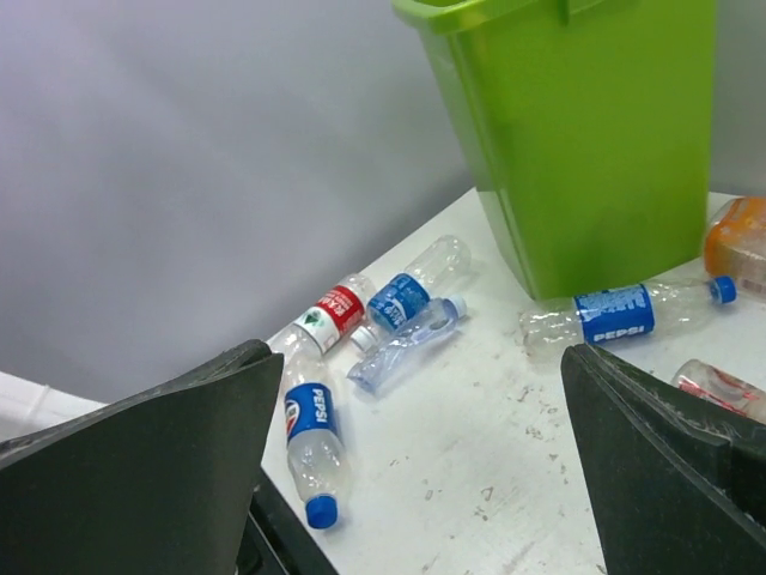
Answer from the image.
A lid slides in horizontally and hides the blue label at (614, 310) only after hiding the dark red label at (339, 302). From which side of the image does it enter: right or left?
left
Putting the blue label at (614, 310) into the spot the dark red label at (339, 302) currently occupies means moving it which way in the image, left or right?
left
